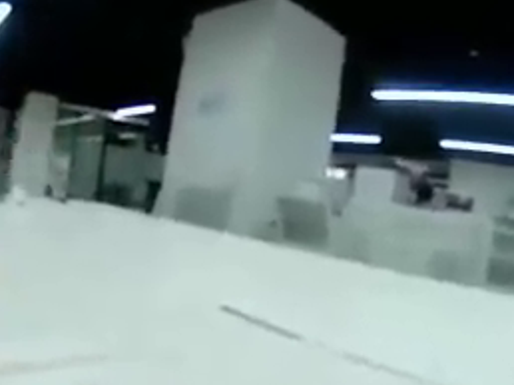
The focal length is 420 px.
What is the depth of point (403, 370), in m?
0.33
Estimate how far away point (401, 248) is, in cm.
116.4
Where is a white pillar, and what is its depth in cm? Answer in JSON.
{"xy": [256, 110], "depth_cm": 304.9}
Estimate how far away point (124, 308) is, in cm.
38.5
